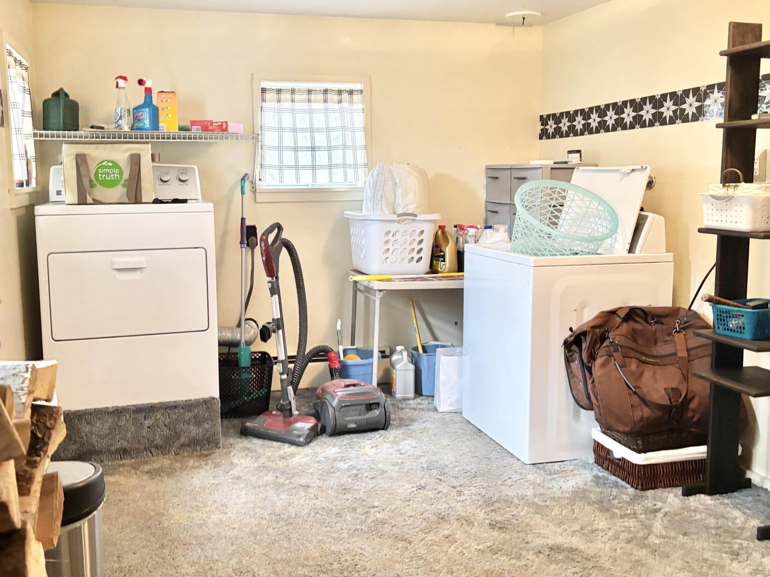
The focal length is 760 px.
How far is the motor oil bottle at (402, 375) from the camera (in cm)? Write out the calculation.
Opposite edges: (401, 345), (404, 399)
Physical span: about 30.3 cm
Apparent span = sqrt((404 - 401)^2 + (399 - 345)^2) = 54 px
Depth = focal length * physical span / apparent span = 760 * 30.3 / 54 = 426.4 cm
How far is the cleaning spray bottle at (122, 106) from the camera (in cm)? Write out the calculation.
Opposite edges: (123, 75), (123, 130)
Physical span: about 28.6 cm
Apparent span = 130 - 75 = 55 px
Depth = focal length * physical span / apparent span = 760 * 28.6 / 55 = 395.2 cm
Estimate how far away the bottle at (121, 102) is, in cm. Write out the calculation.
Opposite edges: (124, 75), (123, 130)
Physical span: about 28.5 cm
Apparent span = sqrt((124 - 123)^2 + (130 - 75)^2) = 55 px
Depth = focal length * physical span / apparent span = 760 * 28.5 / 55 = 393.8 cm
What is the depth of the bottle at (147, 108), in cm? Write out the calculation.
Opposite edges: (144, 78), (145, 130)
Physical span: about 27.3 cm
Apparent span = sqrt((145 - 144)^2 + (130 - 78)^2) = 52 px
Depth = focal length * physical span / apparent span = 760 * 27.3 / 52 = 399.0 cm
